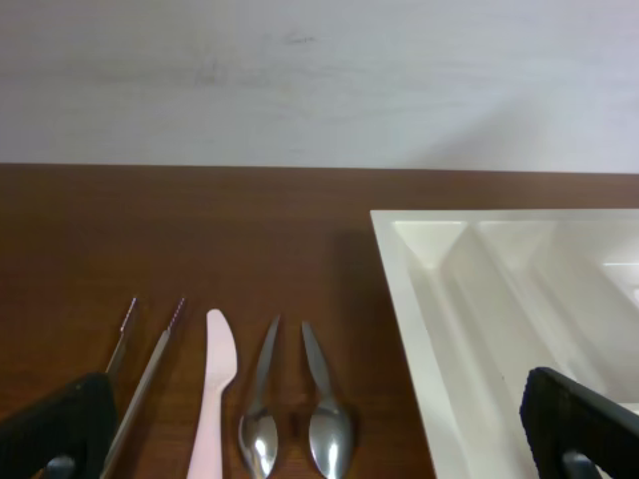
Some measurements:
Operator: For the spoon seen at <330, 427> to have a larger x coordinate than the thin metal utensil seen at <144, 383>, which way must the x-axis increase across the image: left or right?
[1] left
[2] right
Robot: 2
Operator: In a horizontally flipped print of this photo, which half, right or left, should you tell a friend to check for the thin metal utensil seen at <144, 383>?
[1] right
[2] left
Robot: 1
